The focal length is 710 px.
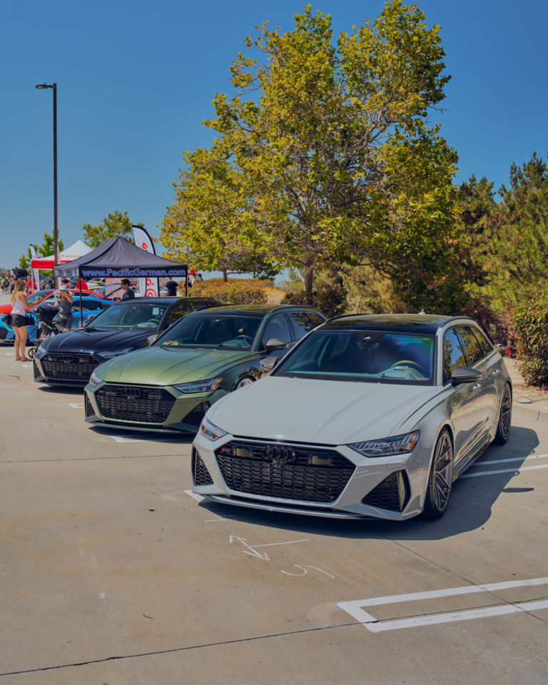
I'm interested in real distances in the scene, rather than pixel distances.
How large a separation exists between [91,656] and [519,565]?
8.97ft

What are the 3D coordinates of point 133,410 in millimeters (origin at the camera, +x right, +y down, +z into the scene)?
(-1590, 769, 8039)

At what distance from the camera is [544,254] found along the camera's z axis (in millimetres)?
17359

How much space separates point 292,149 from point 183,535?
50.6ft

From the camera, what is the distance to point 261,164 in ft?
61.4

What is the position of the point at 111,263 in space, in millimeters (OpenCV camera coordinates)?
(-4129, -2005, 18125)

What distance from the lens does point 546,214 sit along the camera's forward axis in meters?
18.0

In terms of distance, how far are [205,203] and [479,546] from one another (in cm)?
1740

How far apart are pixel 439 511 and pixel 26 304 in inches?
523

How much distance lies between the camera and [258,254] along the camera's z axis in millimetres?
22859

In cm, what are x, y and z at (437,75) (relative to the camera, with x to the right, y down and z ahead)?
(450, -736, 1969)

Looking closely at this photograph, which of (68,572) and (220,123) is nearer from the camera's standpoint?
(68,572)

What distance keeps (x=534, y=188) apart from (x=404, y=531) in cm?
2136

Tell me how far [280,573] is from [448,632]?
111 centimetres

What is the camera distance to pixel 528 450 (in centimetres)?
797

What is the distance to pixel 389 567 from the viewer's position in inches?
175

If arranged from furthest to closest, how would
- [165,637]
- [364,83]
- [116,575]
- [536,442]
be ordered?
[364,83], [536,442], [116,575], [165,637]

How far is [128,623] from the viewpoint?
11.8 feet

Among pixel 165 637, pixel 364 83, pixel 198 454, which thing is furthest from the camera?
pixel 364 83

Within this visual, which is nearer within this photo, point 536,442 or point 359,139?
point 536,442

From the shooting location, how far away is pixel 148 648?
3.35 metres

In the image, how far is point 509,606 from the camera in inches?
155
